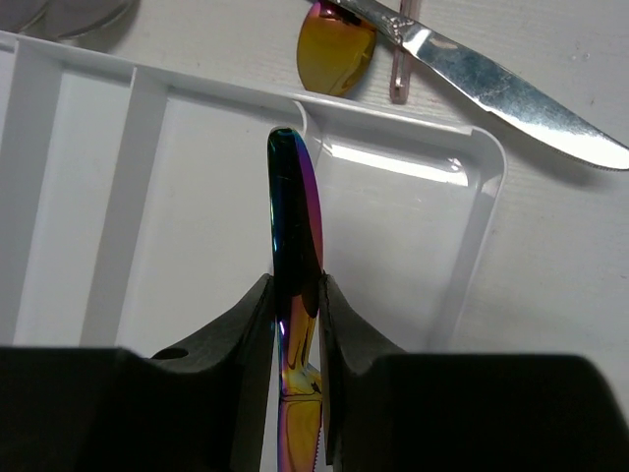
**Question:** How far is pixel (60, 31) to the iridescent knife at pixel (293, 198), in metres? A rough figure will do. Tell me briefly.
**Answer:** Just about 0.22 m.

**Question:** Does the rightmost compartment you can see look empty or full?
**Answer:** It looks empty

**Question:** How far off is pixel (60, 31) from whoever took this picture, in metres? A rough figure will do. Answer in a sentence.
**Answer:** Its depth is about 0.23 m.

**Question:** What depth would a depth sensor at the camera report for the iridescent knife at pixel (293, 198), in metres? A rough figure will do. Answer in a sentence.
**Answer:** Its depth is about 0.12 m.

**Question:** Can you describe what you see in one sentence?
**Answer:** My black gripper is holding a shiny rainbow-coloured knife over a white divided tray, with a silver knife and other cutlery lying beyond it.

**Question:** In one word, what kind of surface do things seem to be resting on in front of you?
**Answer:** Table

